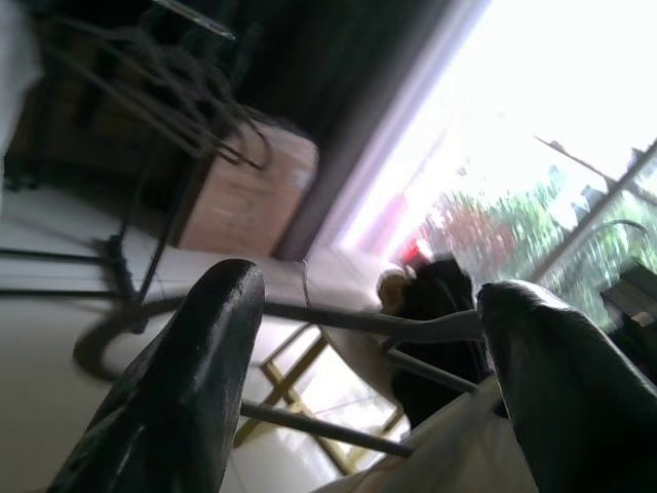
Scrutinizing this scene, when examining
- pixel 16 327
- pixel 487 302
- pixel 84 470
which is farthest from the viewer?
pixel 16 327

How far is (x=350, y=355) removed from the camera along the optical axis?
820mm

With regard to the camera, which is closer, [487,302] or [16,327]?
[487,302]

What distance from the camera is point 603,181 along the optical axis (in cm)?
138.6

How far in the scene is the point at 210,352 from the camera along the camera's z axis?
7.0 centimetres

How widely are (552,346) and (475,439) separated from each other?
280mm

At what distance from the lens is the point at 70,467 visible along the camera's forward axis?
0.198ft

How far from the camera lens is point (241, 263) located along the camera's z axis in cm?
9.9

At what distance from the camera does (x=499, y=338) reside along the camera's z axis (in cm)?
9.0

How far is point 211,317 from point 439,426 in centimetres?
30.3

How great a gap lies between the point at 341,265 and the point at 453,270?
0.916 feet

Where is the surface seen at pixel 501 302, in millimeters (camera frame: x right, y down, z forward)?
(37, 12, 91)

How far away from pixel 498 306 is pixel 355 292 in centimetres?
87.5

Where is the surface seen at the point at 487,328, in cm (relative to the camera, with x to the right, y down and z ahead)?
(3.5, 1.9, 9.5)

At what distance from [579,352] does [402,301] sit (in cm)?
81.9

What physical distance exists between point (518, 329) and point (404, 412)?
784 mm

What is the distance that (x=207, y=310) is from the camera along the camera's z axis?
2.98 inches

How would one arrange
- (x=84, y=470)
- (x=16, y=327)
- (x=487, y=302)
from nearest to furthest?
(x=84, y=470), (x=487, y=302), (x=16, y=327)

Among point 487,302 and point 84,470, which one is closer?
point 84,470

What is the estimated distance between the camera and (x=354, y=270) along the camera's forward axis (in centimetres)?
104.4

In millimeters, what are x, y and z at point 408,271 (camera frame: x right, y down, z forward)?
(163, 55, 917)

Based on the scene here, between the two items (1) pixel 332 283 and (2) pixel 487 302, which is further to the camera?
(1) pixel 332 283

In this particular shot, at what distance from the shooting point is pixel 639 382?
6.3 cm
